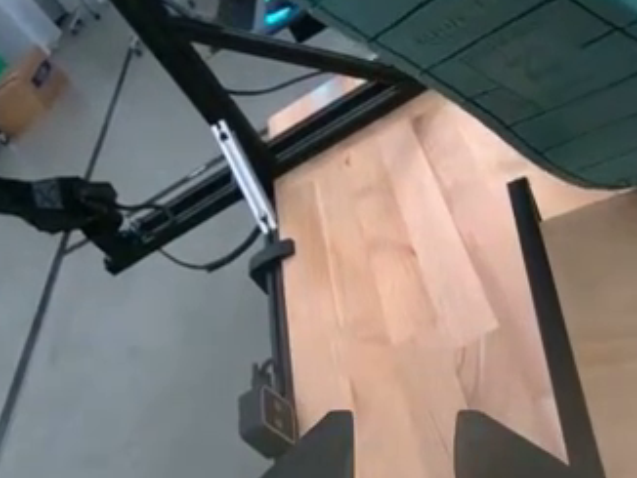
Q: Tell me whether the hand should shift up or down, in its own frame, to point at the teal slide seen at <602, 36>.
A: The gripper should go up.
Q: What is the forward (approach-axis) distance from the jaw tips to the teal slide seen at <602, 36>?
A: Estimated 16.1 centimetres.
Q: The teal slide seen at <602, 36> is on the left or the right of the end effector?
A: Going by the photo, right.
